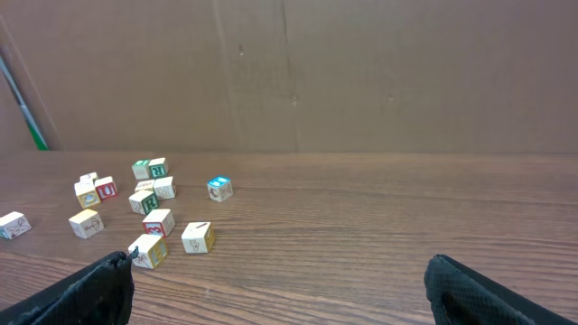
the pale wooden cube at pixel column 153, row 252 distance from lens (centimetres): 36.6
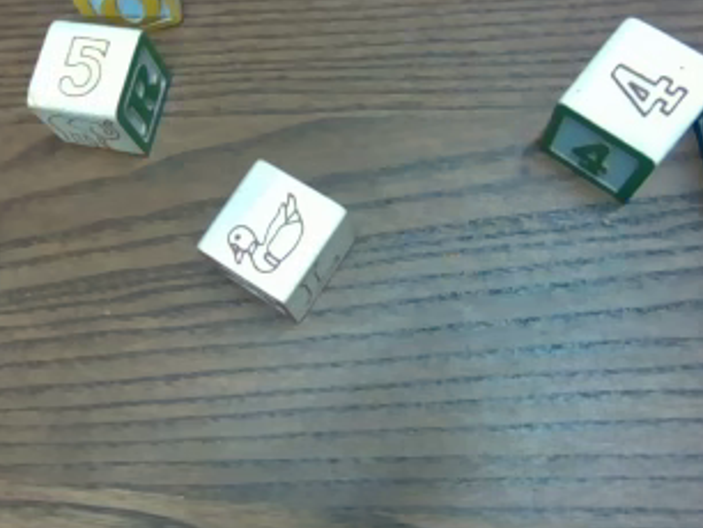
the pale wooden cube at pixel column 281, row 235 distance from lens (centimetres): 20.0
